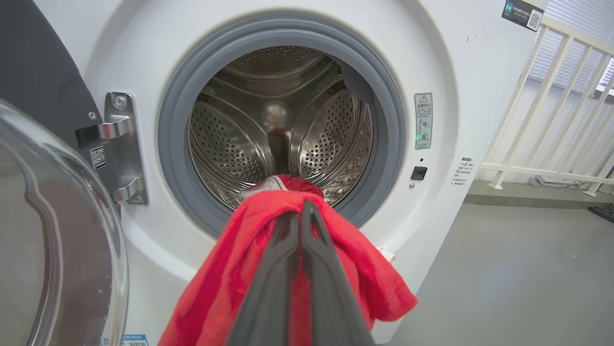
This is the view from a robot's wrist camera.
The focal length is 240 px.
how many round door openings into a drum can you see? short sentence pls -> There is one round door opening.
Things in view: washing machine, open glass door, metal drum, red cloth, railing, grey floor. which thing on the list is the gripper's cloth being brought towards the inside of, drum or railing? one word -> Drum
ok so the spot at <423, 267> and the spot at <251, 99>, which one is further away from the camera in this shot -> The spot at <251, 99>.
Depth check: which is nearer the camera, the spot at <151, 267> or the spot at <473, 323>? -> The spot at <151, 267>.
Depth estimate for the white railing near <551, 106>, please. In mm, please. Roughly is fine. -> 1158 millimetres.
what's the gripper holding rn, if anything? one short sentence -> The gripper is holding a red cloth.
